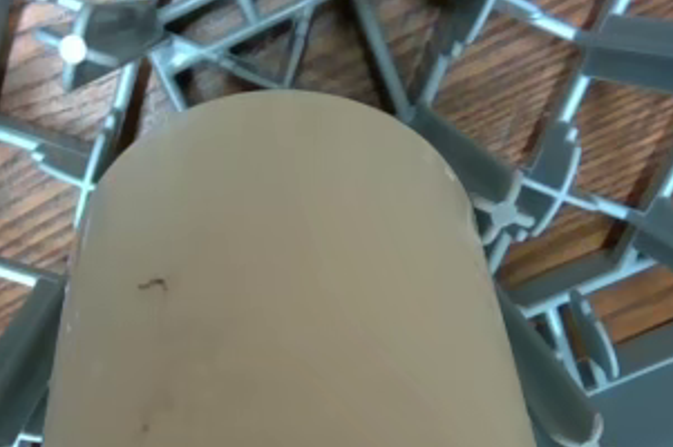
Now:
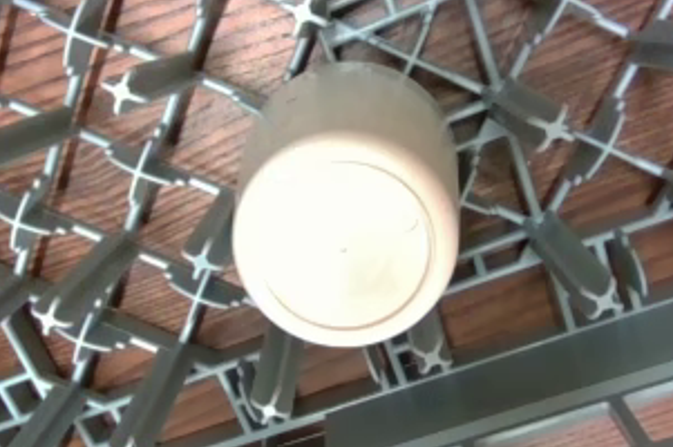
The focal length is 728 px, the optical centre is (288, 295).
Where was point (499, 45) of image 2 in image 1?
[403, 57]
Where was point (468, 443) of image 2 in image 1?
out of view
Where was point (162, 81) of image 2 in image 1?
out of view
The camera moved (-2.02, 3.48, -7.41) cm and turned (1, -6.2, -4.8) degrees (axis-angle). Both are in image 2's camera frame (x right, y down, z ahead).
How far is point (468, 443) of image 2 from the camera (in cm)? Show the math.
Same point in image 1: out of view, so can't triangulate
Depth by eye ≈ 25.7 cm
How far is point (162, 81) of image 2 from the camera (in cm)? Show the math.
Same point in image 1: out of view, so can't triangulate
Depth by eye ≈ 22.5 cm
